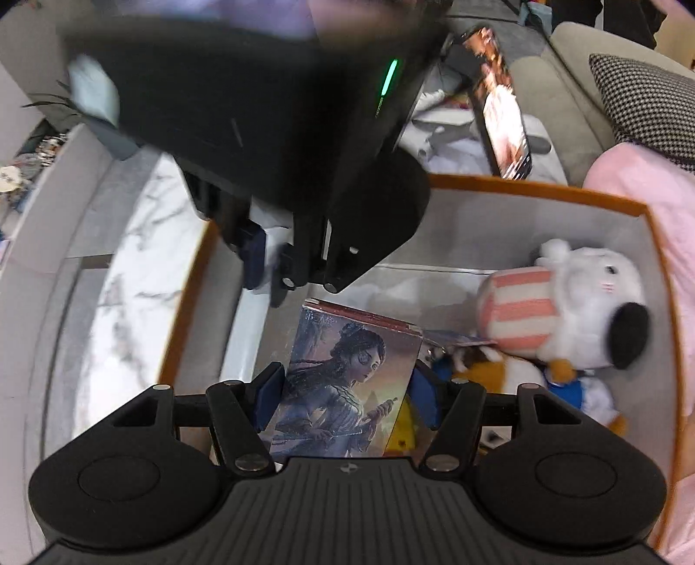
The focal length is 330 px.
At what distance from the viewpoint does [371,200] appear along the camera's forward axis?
0.509ft

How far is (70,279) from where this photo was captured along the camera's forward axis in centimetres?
101.5

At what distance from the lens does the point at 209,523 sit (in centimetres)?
4.0

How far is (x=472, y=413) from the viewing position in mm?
80

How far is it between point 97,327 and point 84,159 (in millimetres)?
1446

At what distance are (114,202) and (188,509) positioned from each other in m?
1.555

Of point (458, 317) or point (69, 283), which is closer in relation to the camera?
point (458, 317)

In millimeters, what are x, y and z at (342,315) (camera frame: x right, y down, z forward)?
(-3, 11, 131)

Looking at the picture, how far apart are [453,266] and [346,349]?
0.557 ft

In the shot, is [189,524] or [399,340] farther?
[399,340]

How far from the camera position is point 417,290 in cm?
26.2

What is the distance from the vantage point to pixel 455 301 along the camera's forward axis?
0.253m

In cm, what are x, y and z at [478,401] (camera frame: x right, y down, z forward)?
(3.8, 3.3, 8.6)

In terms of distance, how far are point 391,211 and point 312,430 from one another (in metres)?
0.108

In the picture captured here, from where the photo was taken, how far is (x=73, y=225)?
112.9 centimetres

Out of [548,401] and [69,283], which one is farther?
[69,283]

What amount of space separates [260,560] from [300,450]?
10.0 cm

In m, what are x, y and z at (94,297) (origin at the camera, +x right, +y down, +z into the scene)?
(-0.941, 0.033, 0.931)

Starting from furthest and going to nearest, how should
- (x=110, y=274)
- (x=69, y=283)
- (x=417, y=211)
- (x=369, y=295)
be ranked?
1. (x=69, y=283)
2. (x=110, y=274)
3. (x=369, y=295)
4. (x=417, y=211)

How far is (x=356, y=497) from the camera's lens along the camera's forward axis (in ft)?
0.165

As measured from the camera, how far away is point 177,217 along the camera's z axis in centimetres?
36.5

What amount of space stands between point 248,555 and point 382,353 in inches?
3.93

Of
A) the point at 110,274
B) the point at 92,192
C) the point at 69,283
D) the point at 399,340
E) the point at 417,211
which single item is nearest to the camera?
the point at 399,340
